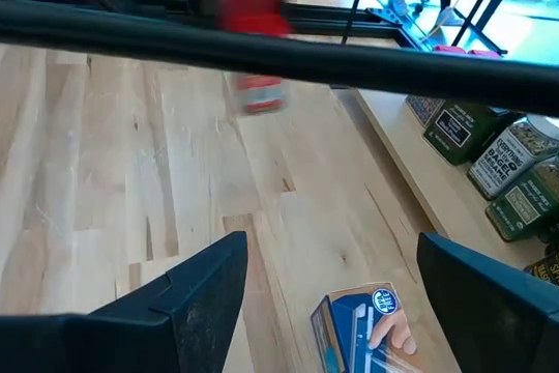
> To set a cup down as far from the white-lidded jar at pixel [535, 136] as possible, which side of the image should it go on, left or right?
Left
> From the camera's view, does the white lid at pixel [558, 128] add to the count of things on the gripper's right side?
Yes
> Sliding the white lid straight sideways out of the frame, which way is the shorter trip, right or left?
Right
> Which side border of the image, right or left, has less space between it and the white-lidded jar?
Right
